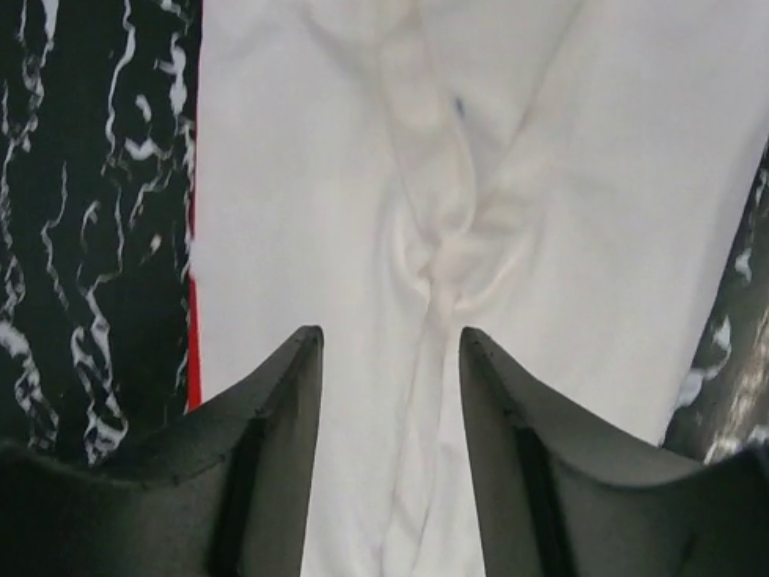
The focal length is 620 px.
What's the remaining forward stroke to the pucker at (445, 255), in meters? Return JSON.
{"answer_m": 0.097}

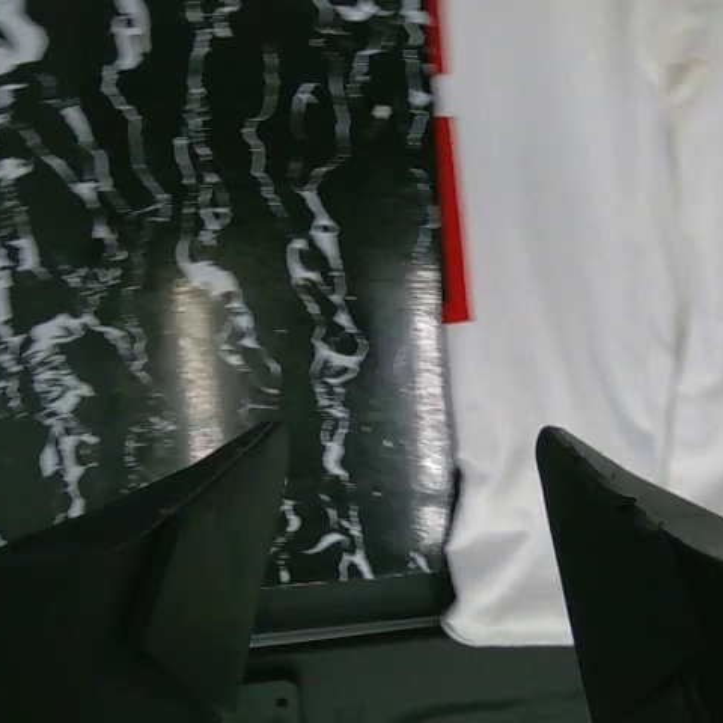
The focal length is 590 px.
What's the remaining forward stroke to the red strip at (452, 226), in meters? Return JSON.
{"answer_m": 0.176}

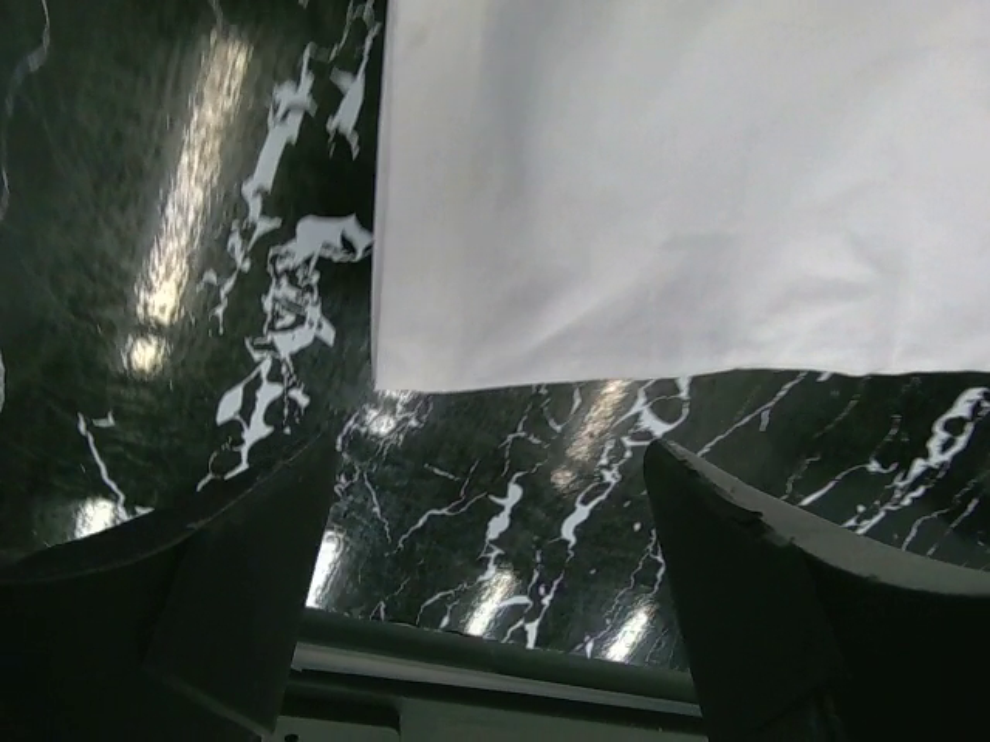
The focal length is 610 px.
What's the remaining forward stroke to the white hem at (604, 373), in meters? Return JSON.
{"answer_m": 0.069}

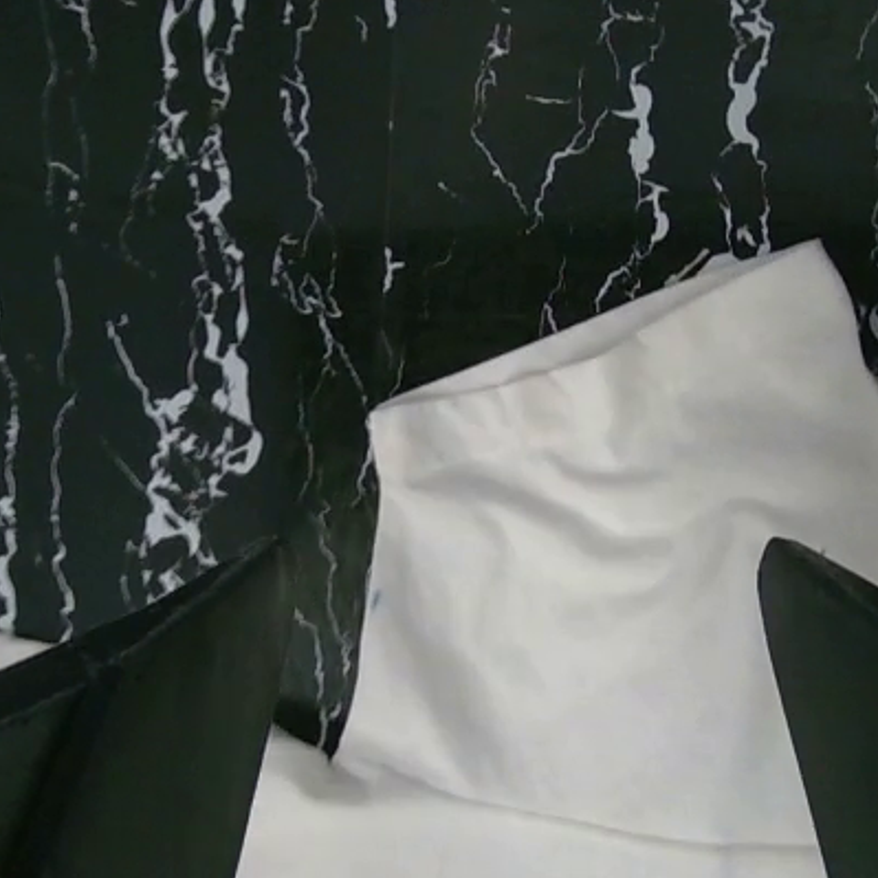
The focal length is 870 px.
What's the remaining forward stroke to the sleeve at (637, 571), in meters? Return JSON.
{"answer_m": 0.080}

